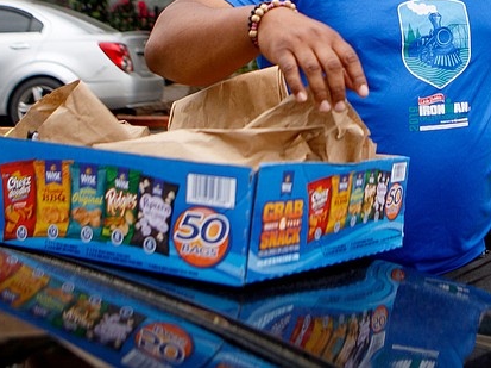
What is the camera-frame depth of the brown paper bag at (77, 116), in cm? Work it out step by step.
Edge pixels: (21, 118), (148, 133)
Real size across the line of sight ≈ 23.2 cm
Apparent size = √((148 − 21)² + (133 − 118)²) = 128 px
Focal length ≈ 1070 px
Depth = focal length × real size / apparent size = 1070 × 23.2 / 128 = 193.9 cm
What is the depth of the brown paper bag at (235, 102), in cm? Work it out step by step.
Edge pixels: (168, 129), (284, 80)
Real size across the line of sight ≈ 25.3 cm
Apparent size = √((284 − 168)² + (129 − 80)²) = 126 px
Depth = focal length × real size / apparent size = 1070 × 25.3 / 126 = 214.8 cm
